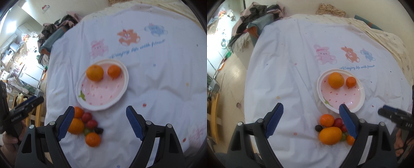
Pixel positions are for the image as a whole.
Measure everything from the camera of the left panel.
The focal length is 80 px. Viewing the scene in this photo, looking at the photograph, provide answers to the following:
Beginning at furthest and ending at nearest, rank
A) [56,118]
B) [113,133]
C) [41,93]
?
1. [41,93]
2. [56,118]
3. [113,133]

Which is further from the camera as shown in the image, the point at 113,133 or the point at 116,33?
the point at 116,33

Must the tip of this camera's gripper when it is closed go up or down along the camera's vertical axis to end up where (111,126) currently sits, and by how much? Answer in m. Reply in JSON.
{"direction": "down", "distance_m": 0.072}

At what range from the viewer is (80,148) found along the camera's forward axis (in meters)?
0.19

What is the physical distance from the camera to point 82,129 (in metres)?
0.21

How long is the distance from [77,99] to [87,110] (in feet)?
0.16

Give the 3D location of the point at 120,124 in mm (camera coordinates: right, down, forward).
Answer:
(51, 98, 184)

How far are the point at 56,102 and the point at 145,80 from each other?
370mm

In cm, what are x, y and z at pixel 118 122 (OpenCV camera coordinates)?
(4.8, 9.5, 18.9)

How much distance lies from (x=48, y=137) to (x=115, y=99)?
0.18 metres

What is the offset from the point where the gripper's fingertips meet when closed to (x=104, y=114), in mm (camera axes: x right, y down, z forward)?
(10, 48, 97)

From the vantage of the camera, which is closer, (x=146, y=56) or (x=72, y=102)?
(x=146, y=56)

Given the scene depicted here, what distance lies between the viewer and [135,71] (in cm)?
23.3

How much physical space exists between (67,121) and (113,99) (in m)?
0.16

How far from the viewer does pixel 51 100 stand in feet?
1.16

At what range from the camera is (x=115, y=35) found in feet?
1.18

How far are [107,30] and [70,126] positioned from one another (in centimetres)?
53.9

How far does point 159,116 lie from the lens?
0.14m

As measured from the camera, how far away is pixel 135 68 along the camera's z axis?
23.7cm

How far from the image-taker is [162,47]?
0.674 feet

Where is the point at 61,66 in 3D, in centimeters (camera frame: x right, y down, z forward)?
(-24.6, -12.1, 45.6)

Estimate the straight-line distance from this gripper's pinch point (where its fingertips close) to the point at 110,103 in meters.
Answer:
0.09

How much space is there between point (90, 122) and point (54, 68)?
44.4cm

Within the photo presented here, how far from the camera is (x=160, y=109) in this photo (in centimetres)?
15.1

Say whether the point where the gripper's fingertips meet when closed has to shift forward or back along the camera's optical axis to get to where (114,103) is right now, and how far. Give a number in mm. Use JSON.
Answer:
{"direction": "forward", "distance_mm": 74}

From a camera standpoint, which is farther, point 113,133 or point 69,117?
point 113,133

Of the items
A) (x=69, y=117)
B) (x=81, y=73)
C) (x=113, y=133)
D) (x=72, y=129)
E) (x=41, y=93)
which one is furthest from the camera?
(x=41, y=93)
